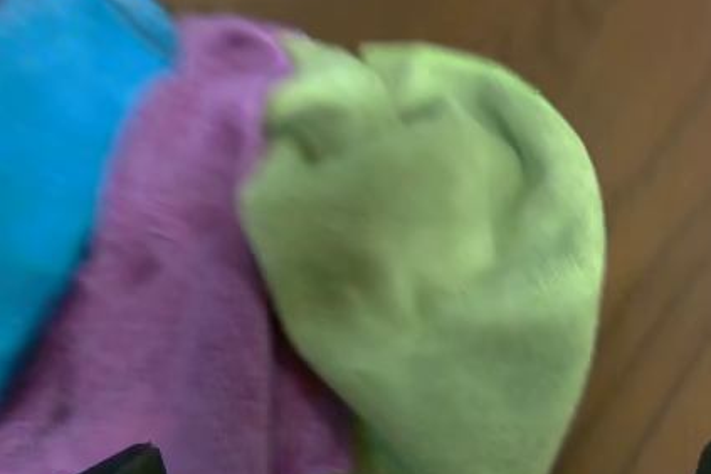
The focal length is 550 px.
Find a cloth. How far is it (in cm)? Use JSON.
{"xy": [422, 221], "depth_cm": 17.3}
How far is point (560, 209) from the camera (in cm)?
17.9
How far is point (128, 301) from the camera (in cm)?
18.3
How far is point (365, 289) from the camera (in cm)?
16.9
